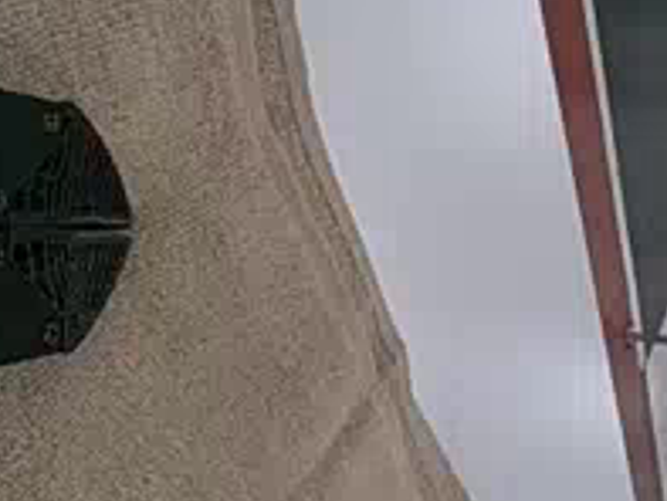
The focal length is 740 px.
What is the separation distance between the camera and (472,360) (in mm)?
385

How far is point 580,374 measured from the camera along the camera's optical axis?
510mm

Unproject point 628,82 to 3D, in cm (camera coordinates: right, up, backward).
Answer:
(131.2, 74.7, -317.6)

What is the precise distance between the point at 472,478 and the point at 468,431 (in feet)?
0.088

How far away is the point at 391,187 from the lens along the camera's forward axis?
12.58 inches

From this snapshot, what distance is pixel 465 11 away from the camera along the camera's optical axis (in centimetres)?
36.0

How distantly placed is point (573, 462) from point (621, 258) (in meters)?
2.900

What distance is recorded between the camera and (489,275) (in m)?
0.396

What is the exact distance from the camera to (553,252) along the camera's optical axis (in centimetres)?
46.4

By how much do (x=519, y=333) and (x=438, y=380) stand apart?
0.305 feet

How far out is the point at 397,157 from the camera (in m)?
0.321

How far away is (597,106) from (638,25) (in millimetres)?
677

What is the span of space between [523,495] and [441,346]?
0.147 m

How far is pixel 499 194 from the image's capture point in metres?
0.401

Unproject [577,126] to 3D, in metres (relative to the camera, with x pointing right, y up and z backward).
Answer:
(0.924, 0.469, -2.722)

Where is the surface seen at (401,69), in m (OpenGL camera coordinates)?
(0.030, 0.080, -0.320)

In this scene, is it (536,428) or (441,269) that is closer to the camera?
(441,269)

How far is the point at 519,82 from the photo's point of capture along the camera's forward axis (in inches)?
16.17

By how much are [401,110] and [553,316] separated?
21.2 cm

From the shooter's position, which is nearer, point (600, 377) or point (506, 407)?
point (506, 407)
